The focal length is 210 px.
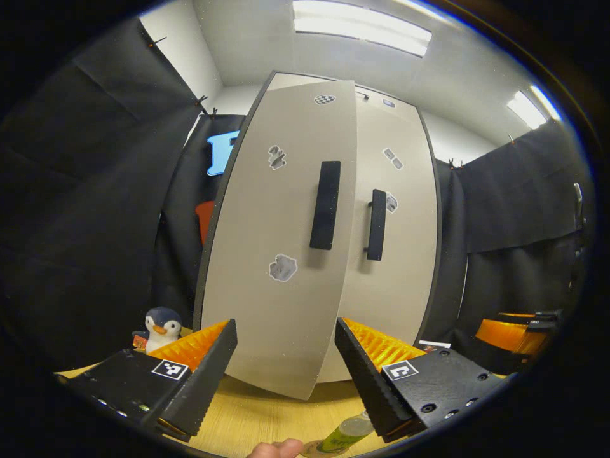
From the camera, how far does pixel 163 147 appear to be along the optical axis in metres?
0.830

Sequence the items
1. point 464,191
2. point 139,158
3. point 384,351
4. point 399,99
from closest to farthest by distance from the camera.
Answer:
1. point 384,351
2. point 399,99
3. point 139,158
4. point 464,191

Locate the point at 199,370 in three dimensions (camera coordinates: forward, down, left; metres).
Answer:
(0.067, 0.079, 0.051)

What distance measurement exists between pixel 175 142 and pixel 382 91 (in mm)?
1110

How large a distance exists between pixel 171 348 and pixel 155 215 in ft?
3.525

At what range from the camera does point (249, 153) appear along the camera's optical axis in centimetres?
44.5

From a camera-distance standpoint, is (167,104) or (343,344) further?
(167,104)

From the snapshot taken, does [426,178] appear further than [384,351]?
Yes

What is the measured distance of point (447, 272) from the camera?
1.030 metres

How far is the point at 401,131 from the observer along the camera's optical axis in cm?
49.5

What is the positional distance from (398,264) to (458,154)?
157.6cm

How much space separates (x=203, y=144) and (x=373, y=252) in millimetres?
1213

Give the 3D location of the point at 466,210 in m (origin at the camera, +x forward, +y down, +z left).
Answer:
(1.073, -0.146, -1.107)

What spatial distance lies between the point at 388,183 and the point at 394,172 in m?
0.047

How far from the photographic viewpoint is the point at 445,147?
1.236 m

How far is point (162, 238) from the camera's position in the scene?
36.15 inches

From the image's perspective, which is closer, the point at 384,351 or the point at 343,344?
the point at 384,351

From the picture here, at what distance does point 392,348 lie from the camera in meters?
0.096

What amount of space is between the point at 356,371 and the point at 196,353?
0.096 m

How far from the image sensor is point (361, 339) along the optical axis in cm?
11.5

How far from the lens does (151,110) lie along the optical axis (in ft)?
1.999

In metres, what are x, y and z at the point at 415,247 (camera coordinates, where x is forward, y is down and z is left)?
(0.432, 0.047, -0.259)

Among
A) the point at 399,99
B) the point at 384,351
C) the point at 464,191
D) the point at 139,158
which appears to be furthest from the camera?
the point at 464,191
